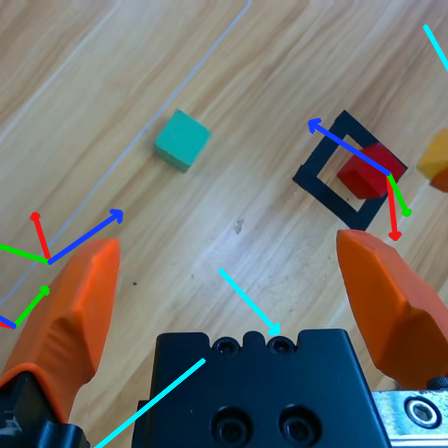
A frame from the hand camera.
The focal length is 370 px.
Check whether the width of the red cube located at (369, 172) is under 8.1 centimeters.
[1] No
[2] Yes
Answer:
2
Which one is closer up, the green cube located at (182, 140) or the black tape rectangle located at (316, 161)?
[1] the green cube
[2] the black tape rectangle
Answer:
1
